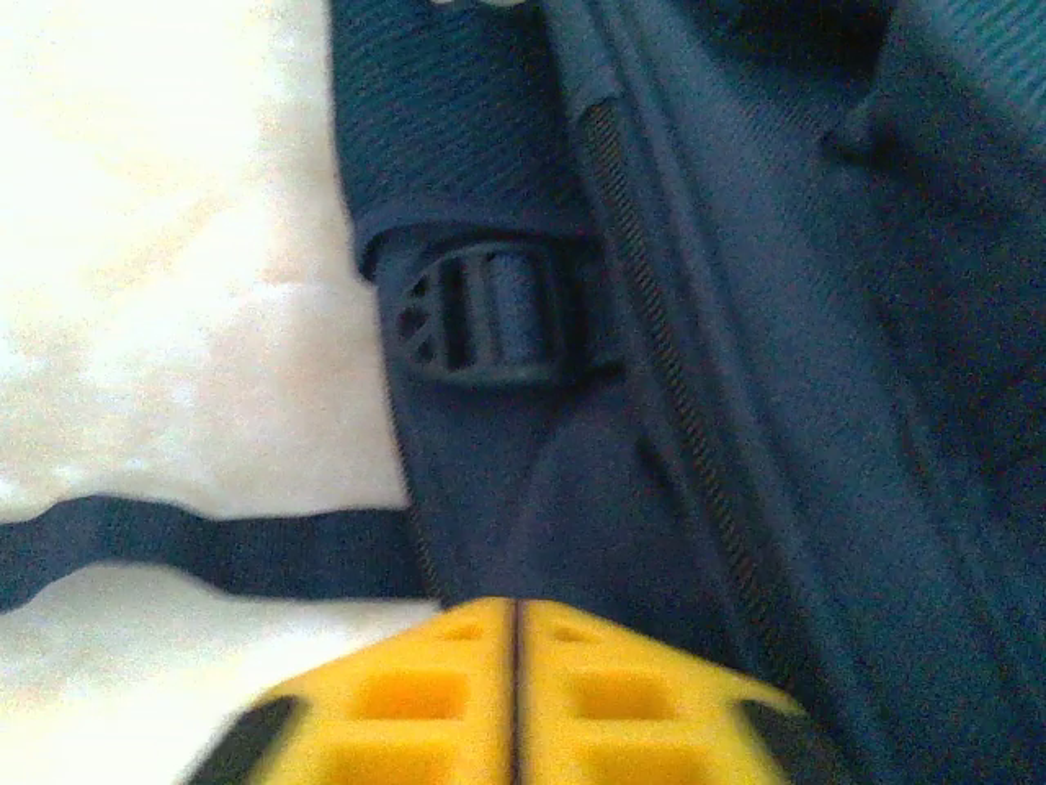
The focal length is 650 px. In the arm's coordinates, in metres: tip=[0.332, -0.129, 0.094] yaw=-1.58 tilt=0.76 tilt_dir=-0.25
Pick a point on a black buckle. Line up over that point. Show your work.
Black buckle: pixel (492, 318)
Spot straight below the gripper: (449, 608)
Error right in the picture ≈ 0.000 m
Error up in the picture ≈ 0.061 m
Picture right, in the arm's axes = (cos(yaw), sin(yaw)) = (cos(-1.58), sin(-1.58)) = (-0.009, -1.000)
Picture up, in the arm's axes = (-sin(yaw), cos(yaw)) = (1.000, -0.009)
Move = error right × picture right + error up × picture up = 0.000 × (-0.009, -1.000) + 0.061 × (1.000, -0.009) = (0.061, -0.001) m
Goal = tip + move = (0.332, -0.129) + (0.061, -0.001) = (0.393, -0.130) m
Length of the move = √(0.061² + (-0.001)²) = 0.061 m
Lined up before moving (within 0.02 m)? 0.061 ≥ 0.02, so no
